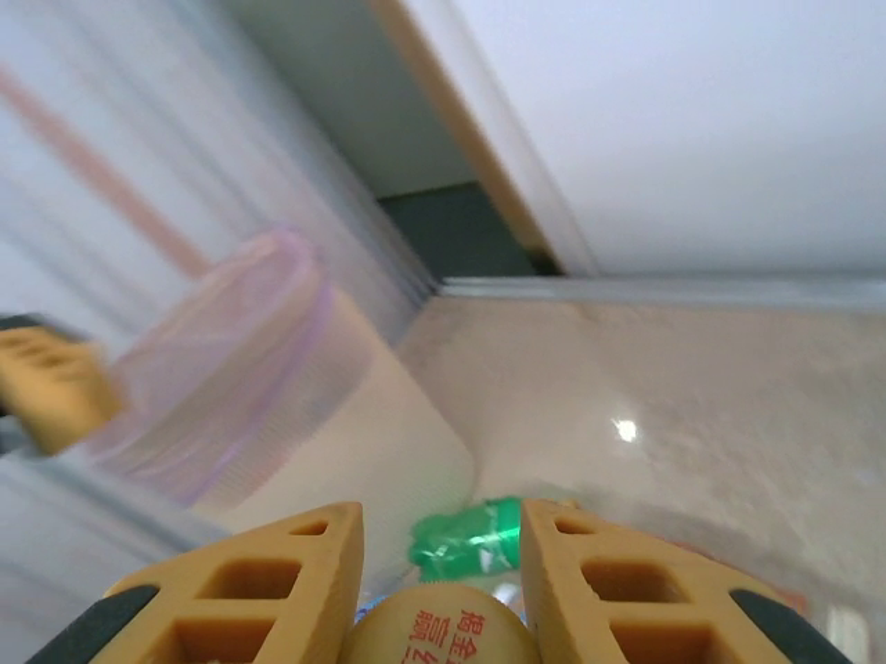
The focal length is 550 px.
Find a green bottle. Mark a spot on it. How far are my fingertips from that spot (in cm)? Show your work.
Where the fingertips would meet: pixel (443, 525), depth ≈ 9.4 cm
Green bottle: pixel (472, 542), depth ≈ 46.9 cm
Ahead = object depth - fingertip depth = 46.9 - 9.4 = 37.5 cm
Right of the fingertips ≈ 2.8 cm
Down from the fingertips ≈ 15.1 cm
Distance = sqrt(ahead^2 + right^2 + down^2) = sqrt(37.5^2 + 2.8^2 + 15.1^2) = 40.5 cm
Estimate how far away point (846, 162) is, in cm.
47.9
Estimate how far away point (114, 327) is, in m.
0.688
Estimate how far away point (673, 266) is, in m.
0.702
